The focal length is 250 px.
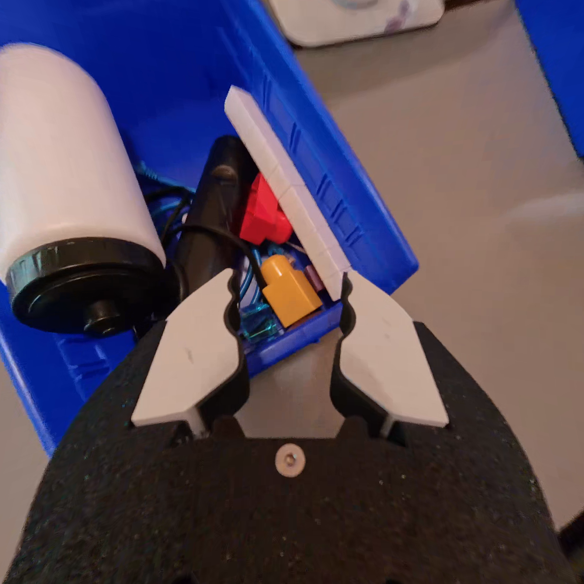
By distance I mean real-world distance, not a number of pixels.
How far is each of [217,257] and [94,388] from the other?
0.110 m

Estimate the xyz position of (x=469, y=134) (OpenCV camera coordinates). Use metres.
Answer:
(0.219, -0.194, 0.303)

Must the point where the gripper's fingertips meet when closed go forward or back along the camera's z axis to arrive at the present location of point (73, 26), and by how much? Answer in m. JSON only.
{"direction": "forward", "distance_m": 0.036}

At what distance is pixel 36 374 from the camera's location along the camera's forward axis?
12.1cm

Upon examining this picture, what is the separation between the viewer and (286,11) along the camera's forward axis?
0.961 ft

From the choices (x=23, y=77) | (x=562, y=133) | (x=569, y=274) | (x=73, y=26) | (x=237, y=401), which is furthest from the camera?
(x=562, y=133)

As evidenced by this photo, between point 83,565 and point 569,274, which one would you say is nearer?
point 83,565

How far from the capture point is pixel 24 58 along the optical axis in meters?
0.164

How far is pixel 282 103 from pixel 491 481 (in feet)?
0.775

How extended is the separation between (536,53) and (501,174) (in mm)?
207

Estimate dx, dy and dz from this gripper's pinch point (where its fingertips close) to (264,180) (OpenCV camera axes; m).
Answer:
(-0.024, -0.087, 0.071)

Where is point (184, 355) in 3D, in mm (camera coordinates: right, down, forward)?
(-33, 20, 76)

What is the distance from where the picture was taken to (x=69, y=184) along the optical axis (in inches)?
4.78

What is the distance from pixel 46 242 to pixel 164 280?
0.166 feet

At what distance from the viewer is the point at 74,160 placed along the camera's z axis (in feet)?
0.428

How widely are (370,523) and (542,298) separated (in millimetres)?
360

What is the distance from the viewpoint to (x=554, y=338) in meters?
0.271

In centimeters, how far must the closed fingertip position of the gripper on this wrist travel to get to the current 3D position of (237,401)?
8.4

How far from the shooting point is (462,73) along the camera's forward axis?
12.51 inches

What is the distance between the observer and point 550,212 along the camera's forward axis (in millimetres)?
299

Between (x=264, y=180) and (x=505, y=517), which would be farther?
(x=264, y=180)

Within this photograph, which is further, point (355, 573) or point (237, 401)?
point (237, 401)

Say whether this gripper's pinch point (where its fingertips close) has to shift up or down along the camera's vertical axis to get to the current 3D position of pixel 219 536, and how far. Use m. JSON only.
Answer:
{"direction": "down", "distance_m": 0.050}

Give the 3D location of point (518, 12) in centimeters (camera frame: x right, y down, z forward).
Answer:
(32.3, -39.9, 34.9)

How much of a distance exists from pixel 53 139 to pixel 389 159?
29.2 cm

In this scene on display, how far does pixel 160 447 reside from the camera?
54mm

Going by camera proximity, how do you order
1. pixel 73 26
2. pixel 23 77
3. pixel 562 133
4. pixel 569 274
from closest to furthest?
pixel 23 77 < pixel 73 26 < pixel 569 274 < pixel 562 133
